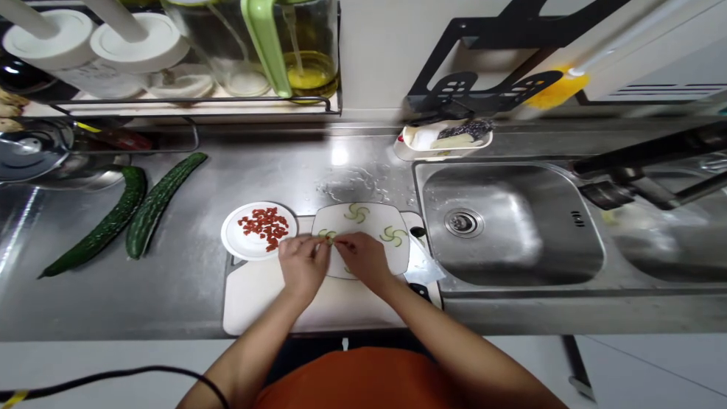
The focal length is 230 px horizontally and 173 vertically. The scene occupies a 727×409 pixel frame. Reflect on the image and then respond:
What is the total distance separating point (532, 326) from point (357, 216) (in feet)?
1.303

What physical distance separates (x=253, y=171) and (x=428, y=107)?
39.7 centimetres

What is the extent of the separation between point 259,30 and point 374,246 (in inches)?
14.62

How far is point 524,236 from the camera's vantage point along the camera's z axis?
2.474 ft

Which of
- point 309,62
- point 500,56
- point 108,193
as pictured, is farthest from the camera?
point 108,193

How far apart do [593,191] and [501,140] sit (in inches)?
8.99

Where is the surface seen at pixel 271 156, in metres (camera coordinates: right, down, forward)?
(-0.218, -0.148, 0.511)

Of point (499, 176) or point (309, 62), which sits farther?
point (499, 176)

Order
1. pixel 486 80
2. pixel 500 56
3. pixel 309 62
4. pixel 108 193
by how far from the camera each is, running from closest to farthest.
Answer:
1. pixel 309 62
2. pixel 500 56
3. pixel 486 80
4. pixel 108 193

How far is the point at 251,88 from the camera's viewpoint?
0.243m

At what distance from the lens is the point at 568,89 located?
370 mm

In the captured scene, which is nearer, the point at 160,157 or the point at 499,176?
the point at 160,157

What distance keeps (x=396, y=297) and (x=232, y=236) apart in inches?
12.75

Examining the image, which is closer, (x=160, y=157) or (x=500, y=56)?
(x=500, y=56)

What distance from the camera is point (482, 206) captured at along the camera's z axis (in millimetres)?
765

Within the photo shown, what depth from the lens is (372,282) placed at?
0.384 m

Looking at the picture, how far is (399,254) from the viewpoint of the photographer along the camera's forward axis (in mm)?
478

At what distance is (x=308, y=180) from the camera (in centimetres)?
50.7

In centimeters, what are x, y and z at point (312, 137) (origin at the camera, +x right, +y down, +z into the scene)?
(-12.2, -21.4, 52.8)

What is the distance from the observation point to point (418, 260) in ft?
1.647

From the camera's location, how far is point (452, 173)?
2.355ft

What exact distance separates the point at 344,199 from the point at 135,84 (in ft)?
1.327

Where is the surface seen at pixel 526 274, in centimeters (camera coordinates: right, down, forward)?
(40.6, 22.7, 71.6)
